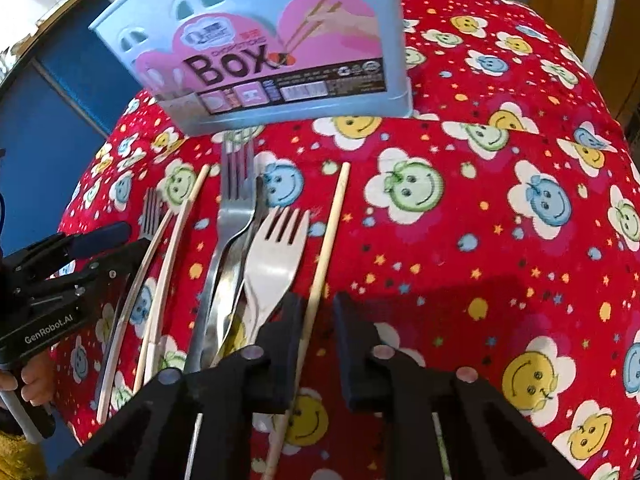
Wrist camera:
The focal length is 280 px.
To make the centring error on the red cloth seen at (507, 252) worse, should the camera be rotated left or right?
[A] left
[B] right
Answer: [A] left
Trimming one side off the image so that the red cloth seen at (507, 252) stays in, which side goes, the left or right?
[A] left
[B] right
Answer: [A] left
